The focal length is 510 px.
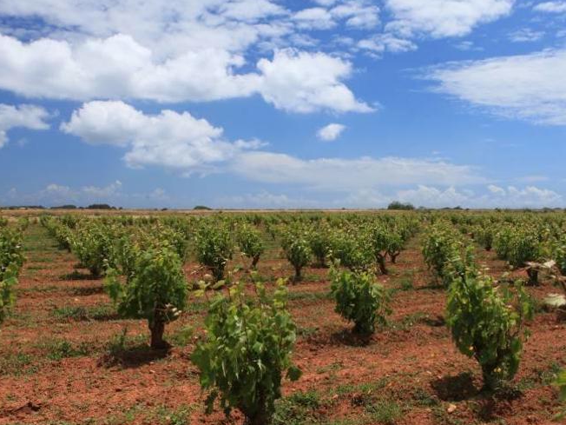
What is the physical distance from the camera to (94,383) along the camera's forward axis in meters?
8.27

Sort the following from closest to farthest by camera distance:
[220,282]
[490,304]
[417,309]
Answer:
[220,282] → [490,304] → [417,309]

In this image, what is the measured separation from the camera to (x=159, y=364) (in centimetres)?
911

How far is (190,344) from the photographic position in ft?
33.5

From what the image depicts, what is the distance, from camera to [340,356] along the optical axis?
31.4 ft

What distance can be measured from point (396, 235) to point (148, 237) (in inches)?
492

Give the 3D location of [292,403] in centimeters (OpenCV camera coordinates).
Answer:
(14, 269, 723)

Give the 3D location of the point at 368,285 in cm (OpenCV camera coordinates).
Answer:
(173, 148, 1036)

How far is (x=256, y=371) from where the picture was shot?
568cm

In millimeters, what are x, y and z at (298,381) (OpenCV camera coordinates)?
(241, 2671, 8102)

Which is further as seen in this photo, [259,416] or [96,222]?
[96,222]

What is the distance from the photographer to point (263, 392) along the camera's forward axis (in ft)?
19.3

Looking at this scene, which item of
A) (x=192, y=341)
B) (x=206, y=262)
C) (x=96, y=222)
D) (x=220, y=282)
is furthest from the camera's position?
(x=96, y=222)

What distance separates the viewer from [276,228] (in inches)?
1379

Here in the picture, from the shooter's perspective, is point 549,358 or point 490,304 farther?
point 549,358

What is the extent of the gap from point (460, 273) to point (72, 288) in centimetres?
1279

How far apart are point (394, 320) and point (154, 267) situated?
572 cm

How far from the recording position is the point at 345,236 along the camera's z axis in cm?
1922

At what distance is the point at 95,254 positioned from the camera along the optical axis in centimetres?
1886

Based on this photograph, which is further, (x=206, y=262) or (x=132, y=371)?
(x=206, y=262)

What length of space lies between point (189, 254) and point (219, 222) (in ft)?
10.7

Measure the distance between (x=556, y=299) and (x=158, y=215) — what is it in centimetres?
6253

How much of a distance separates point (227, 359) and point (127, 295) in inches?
203
